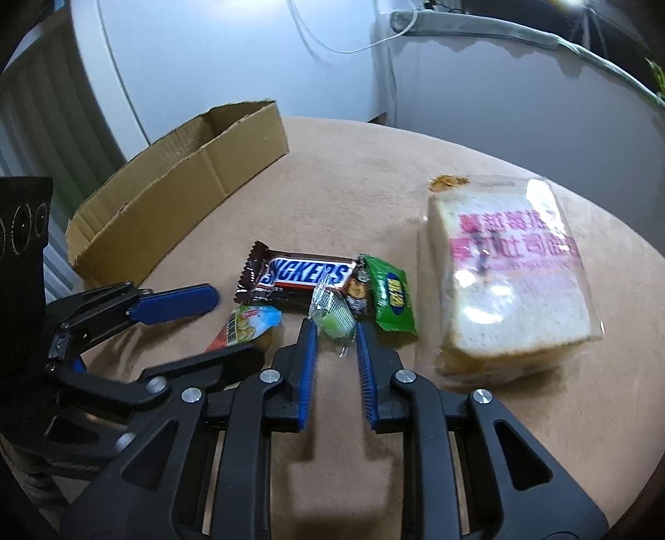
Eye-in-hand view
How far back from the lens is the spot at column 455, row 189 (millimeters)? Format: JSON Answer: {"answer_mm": 129}
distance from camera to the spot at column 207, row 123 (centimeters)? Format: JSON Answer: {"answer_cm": 31.3}
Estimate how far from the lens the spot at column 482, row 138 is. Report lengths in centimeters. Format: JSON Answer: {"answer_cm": 52.4}
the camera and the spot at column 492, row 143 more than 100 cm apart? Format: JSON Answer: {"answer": false}
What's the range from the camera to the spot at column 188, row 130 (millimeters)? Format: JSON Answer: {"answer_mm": 293}
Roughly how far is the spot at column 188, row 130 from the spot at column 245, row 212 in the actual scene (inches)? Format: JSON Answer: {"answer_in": 8.7}
